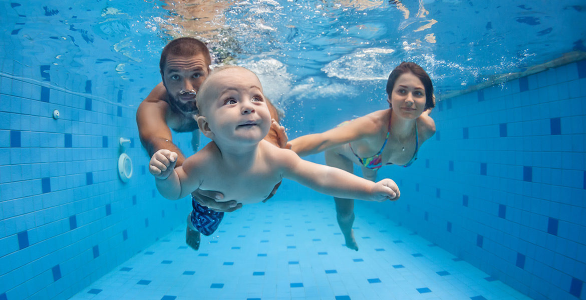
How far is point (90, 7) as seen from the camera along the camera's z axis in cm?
451

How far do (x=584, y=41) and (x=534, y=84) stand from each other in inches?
44.8

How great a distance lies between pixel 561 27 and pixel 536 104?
1.46 metres

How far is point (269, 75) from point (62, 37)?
20.3 ft

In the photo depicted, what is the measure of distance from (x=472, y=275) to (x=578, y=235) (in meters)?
2.34

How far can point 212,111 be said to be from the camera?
180 cm

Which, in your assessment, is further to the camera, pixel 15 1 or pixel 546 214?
pixel 546 214

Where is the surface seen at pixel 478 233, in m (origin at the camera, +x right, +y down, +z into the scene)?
(4.51, 2.04, 6.79)

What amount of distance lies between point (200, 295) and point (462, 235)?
6557mm

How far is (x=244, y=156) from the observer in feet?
6.75

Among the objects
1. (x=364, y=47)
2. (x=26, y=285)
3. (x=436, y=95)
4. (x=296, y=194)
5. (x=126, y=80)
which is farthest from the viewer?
(x=296, y=194)

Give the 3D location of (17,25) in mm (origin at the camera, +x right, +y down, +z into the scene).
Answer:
(-4442, -2013, 4500)

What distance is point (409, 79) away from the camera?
3.69 m

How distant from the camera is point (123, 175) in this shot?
7402 mm

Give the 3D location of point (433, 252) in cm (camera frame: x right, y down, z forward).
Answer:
(392, 285, 777)

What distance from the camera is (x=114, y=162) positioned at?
720cm

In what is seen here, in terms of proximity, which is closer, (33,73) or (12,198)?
(12,198)

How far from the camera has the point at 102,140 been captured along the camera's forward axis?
6.77 metres

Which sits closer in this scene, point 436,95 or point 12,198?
point 12,198

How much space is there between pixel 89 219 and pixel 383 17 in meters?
7.50

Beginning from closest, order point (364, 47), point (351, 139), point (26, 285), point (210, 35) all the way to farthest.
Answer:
point (351, 139), point (26, 285), point (210, 35), point (364, 47)

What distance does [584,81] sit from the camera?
465 centimetres

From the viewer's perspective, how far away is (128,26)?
5434 mm
